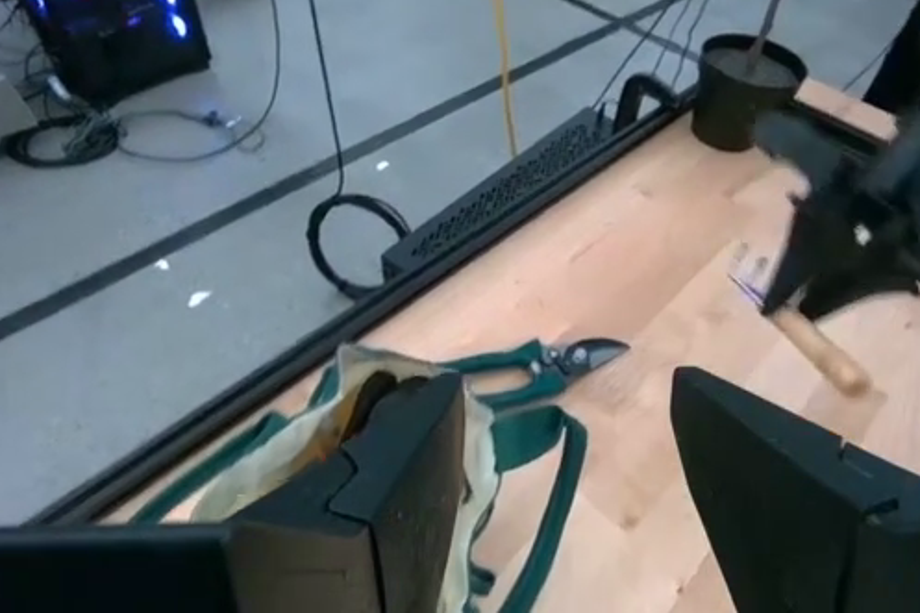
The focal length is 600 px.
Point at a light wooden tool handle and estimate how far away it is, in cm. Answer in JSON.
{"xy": [822, 352], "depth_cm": 35.6}
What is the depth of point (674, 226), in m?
0.625
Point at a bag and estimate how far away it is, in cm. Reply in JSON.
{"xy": [509, 437], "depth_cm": 29.8}
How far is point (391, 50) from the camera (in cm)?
254.3
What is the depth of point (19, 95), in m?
1.853
